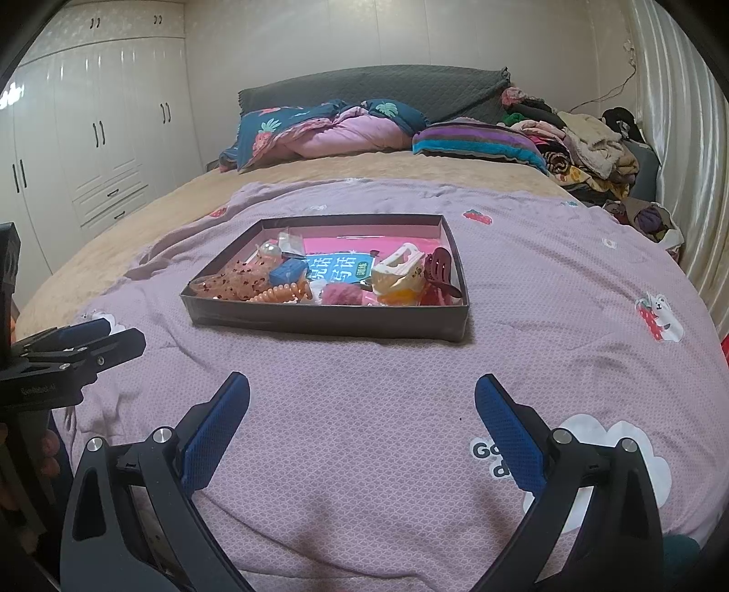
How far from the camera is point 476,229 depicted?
0.42 metres

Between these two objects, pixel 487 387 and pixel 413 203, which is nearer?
pixel 487 387

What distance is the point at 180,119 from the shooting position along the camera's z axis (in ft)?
6.24

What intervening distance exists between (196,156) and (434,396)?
3155mm

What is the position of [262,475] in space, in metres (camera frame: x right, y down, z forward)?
(-0.068, 0.121, 0.156)

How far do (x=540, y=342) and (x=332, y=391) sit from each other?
19.1cm

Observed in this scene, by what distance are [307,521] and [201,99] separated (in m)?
3.20

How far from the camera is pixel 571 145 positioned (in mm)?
1108

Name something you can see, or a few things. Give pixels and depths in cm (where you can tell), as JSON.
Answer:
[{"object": "orange spiral hair tie", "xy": [278, 293]}, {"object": "small blue block", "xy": [287, 271], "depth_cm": 31.4}, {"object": "shallow dark box", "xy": [328, 324], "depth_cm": 25.0}, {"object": "sheer red-dotted scrunchie", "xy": [241, 278], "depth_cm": 30.7}, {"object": "pink pompom", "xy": [341, 293], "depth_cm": 25.9}]

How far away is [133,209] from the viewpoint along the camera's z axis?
5.545 feet

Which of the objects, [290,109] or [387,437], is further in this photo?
[290,109]

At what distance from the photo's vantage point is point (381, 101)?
3.776ft

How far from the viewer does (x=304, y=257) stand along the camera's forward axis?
1.276 feet

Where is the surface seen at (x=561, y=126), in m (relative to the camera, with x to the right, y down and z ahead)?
(1.259, -1.089, 1.171)

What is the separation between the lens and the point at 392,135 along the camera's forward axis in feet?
3.90

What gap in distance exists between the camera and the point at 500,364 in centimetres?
21.1

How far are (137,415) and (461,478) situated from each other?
10.90 inches
